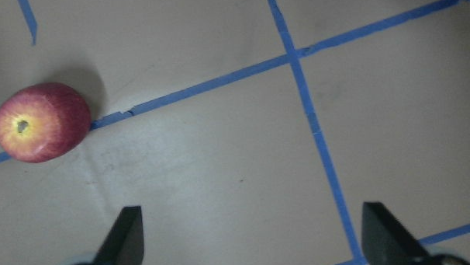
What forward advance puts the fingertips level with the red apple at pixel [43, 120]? Roughly 6.4 in.
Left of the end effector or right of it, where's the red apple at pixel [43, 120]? For the red apple at pixel [43, 120], it's left.
